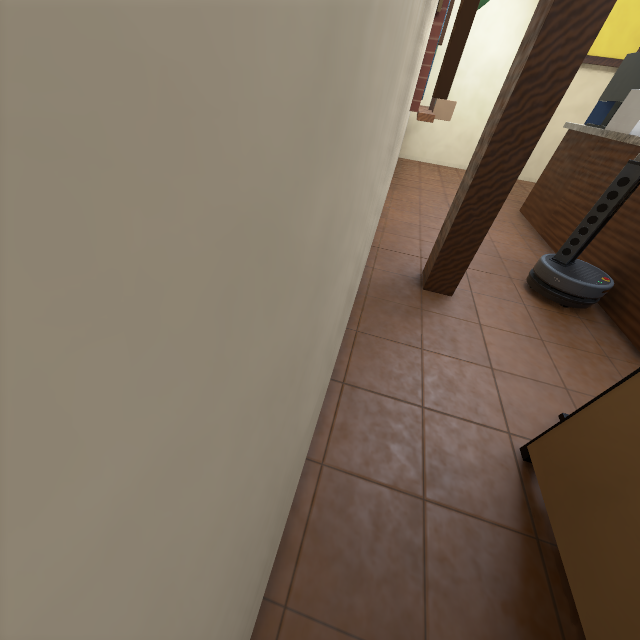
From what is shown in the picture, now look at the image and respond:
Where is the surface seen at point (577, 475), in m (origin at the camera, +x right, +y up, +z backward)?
(0.773, -0.467, -0.799)

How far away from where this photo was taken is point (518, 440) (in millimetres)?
1096

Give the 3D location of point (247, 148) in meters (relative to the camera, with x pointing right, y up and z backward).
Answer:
(-0.020, 0.048, -0.075)

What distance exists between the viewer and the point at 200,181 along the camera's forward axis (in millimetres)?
60

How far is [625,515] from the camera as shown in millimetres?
653

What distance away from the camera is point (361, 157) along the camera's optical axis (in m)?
0.297

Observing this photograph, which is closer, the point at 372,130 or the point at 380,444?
the point at 372,130

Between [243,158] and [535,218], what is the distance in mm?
4031

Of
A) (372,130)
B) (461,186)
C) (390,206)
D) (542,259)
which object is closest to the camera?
(372,130)

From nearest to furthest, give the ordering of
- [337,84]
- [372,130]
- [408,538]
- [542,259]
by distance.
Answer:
[337,84]
[372,130]
[408,538]
[542,259]

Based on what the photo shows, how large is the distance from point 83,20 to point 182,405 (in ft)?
0.253

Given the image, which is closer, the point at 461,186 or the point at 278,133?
the point at 278,133

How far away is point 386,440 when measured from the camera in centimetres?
103.4

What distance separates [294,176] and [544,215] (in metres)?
3.851

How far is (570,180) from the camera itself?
262.0 cm

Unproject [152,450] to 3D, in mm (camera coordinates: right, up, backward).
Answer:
(-44, -34, -69)

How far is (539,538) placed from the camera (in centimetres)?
85.3

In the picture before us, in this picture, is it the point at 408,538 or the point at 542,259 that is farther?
the point at 542,259

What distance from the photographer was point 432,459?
1.000m

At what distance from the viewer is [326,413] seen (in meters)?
1.089

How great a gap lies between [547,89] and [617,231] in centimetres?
150.8

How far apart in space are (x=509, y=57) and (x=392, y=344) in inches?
222.06

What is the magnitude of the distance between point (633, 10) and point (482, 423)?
20.461 feet
